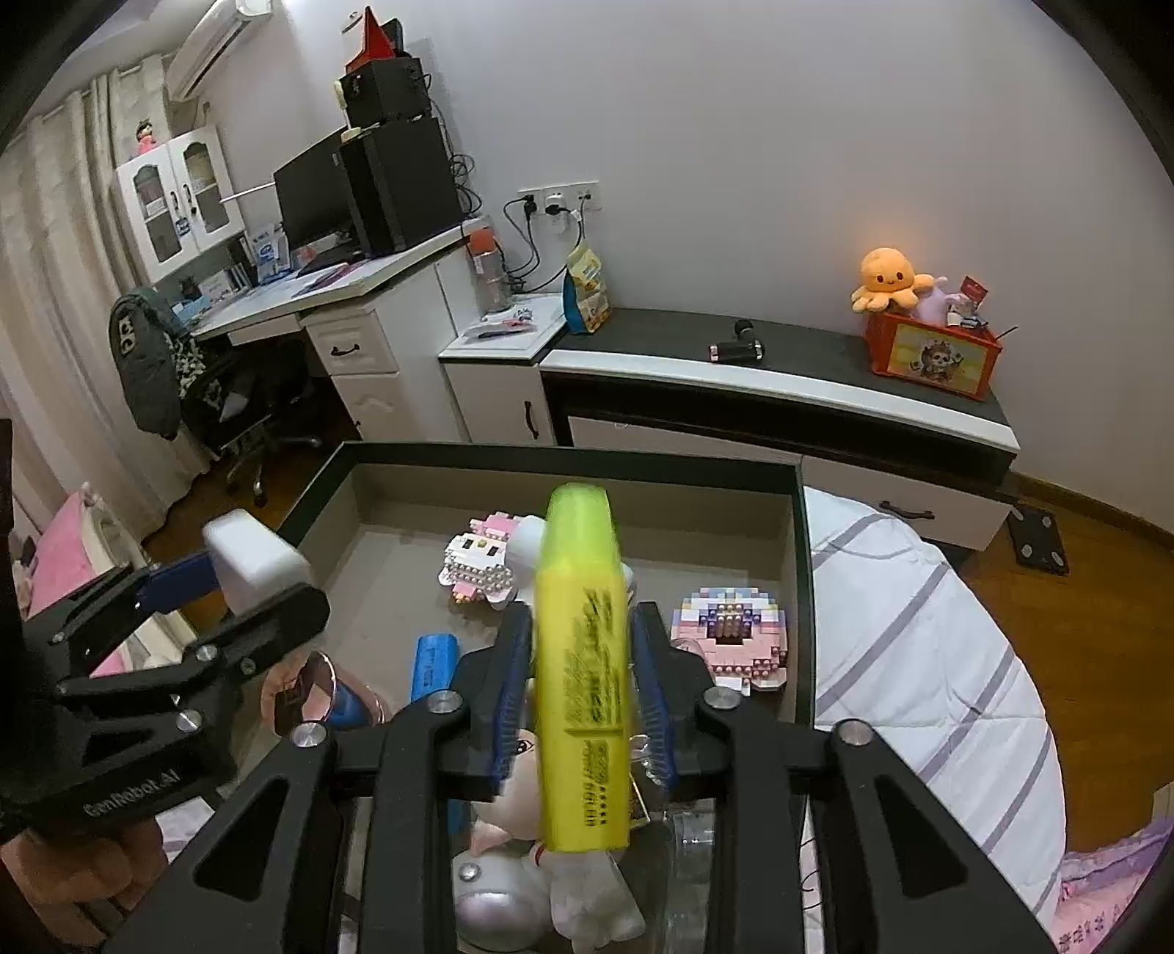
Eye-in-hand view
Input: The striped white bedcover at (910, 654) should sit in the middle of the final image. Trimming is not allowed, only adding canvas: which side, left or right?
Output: right
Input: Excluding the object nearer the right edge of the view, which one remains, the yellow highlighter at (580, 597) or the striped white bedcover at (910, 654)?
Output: the yellow highlighter
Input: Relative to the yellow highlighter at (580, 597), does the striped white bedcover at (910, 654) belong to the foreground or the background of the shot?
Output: the background
